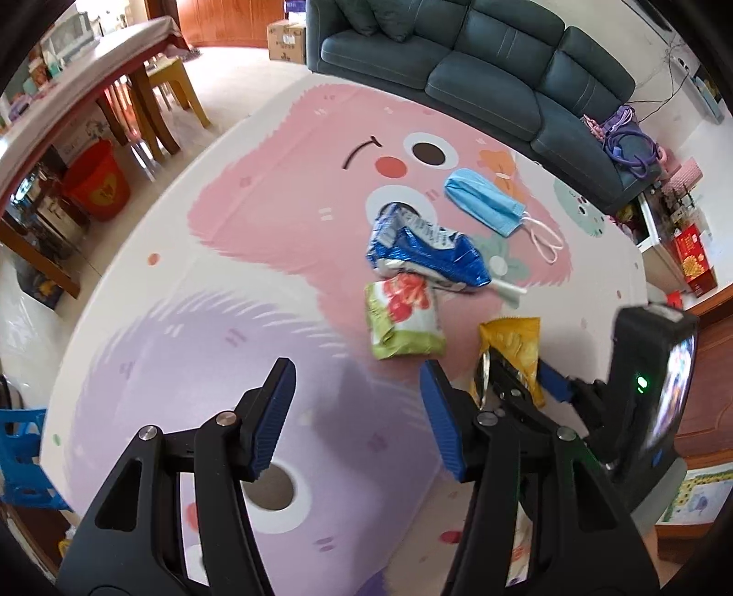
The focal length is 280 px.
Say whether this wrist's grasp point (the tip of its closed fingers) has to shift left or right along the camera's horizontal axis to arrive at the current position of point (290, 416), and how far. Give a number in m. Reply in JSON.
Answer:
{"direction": "left", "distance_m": 0.050}

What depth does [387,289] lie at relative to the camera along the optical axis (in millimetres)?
213

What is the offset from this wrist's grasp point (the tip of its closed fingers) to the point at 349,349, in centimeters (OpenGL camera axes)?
(-0.6, -1.2, -8.4)

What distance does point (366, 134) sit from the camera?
314mm

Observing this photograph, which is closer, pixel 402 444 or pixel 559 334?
pixel 402 444

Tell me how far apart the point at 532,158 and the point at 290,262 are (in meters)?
1.593

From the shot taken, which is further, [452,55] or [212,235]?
[452,55]

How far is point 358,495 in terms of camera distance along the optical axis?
17.0 cm

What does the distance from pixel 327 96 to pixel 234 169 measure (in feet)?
0.630

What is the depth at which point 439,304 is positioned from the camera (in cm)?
23.7

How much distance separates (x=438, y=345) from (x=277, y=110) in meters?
0.353

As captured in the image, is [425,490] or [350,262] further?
[350,262]

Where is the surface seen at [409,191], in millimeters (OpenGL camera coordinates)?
(54, 102, -283)

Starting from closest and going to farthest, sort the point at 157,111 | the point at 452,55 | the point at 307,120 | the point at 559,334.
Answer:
the point at 559,334
the point at 307,120
the point at 157,111
the point at 452,55

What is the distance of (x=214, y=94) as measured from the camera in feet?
4.692

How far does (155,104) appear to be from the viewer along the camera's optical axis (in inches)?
34.37

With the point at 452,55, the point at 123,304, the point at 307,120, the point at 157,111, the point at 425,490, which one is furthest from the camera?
the point at 452,55

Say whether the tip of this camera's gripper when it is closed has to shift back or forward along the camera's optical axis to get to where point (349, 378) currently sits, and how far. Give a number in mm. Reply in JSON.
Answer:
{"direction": "forward", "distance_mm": 75}

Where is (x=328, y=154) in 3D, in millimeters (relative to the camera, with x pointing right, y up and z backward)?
(-34, 151, -293)

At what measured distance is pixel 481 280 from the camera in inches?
8.23

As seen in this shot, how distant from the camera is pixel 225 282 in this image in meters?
0.223

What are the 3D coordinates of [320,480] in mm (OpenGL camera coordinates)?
(-27, -141, -172)

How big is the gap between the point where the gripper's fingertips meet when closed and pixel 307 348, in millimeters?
90

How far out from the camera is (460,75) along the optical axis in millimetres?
1098

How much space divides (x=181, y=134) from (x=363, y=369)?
5.773ft

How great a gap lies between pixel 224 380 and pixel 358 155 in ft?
0.872

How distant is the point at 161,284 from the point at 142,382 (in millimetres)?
90
